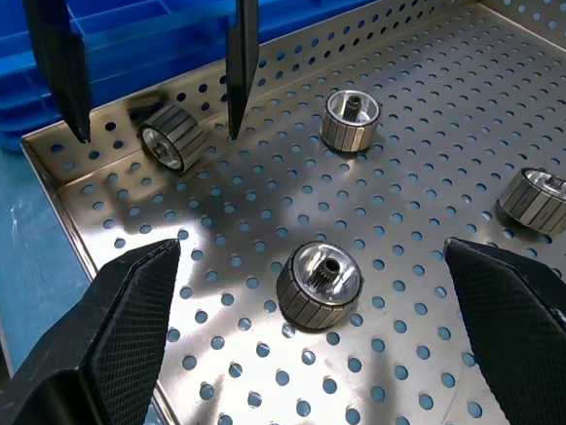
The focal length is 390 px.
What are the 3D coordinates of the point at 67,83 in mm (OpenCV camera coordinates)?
(-93, -56, 161)

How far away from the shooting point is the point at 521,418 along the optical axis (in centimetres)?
7.2

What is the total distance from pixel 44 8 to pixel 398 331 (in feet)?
0.675

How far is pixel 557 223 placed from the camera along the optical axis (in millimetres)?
206

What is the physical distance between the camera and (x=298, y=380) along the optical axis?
0.549ft

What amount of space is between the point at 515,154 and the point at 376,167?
9.6 cm

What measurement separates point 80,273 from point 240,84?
0.120 meters

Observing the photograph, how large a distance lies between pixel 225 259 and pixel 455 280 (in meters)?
0.122

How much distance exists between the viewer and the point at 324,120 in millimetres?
236

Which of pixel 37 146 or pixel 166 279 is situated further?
pixel 37 146

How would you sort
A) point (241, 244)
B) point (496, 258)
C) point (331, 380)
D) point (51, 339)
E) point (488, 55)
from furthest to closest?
point (488, 55) → point (241, 244) → point (331, 380) → point (496, 258) → point (51, 339)

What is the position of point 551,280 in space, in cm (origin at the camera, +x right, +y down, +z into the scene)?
(5.0, 1.2, 7.2)

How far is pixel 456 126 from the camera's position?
0.268 m

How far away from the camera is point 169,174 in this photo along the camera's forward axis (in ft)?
0.732

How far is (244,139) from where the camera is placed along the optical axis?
0.800 ft

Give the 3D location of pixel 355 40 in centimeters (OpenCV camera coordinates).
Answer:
(5.5, -13.3, 29.7)

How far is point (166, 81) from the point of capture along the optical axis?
0.208 m

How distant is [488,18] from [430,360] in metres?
0.320

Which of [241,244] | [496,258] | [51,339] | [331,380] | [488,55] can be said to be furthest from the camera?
[488,55]

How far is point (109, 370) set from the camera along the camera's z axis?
6.1 cm

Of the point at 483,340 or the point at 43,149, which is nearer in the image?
the point at 483,340

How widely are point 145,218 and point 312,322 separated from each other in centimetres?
10.4
